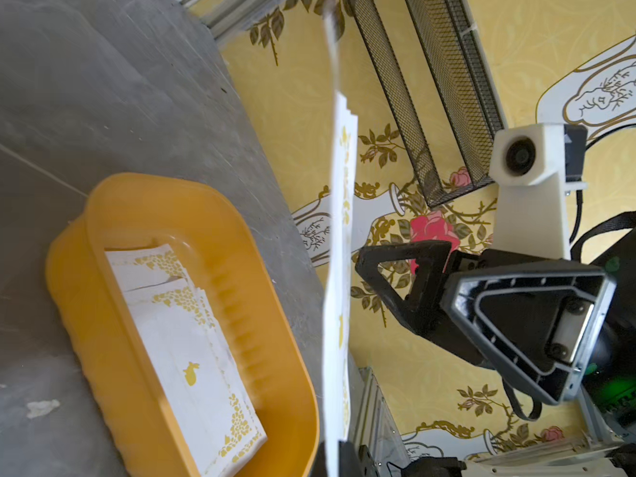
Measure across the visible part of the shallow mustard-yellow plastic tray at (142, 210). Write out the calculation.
True size ≈ 15.5 cm
Edge pixels: (97, 402), (287, 322)
Size in pixels = sqrt((287 - 97)^2 + (402 - 322)^2) = 206 px
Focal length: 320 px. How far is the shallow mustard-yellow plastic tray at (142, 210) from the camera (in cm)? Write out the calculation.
Depth = focal length * true size / size in pixels = 320 * 15.5 / 206 = 24.1 cm
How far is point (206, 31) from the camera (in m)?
0.56
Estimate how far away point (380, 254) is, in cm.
20.1
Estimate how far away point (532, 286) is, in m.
0.15
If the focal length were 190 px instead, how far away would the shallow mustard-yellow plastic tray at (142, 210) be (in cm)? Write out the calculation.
Depth = focal length * true size / size in pixels = 190 * 15.5 / 206 = 14.3 cm
